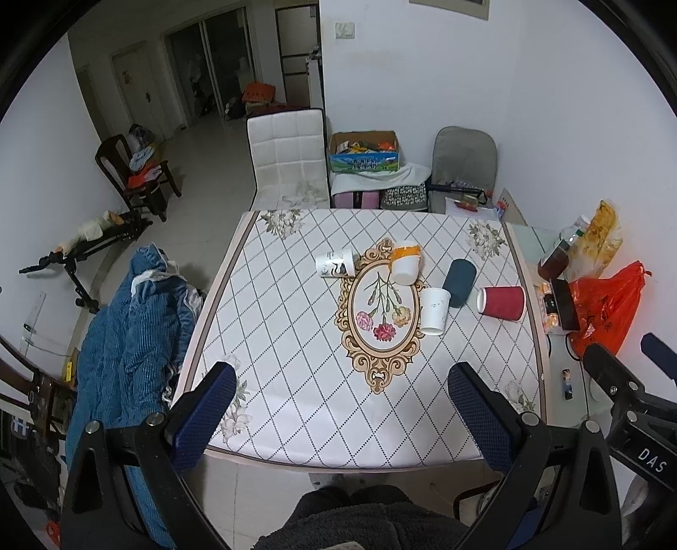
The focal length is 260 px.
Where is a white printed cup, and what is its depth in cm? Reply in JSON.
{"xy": [335, 263], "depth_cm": 61.1}
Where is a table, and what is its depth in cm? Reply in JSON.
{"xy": [296, 381], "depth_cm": 51.1}
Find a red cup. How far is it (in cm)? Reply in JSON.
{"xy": [502, 301], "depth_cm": 52.5}
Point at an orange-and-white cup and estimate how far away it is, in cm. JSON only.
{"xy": [405, 262], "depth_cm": 60.0}
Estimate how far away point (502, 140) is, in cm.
109.0
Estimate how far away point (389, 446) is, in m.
0.432
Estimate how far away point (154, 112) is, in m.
2.839
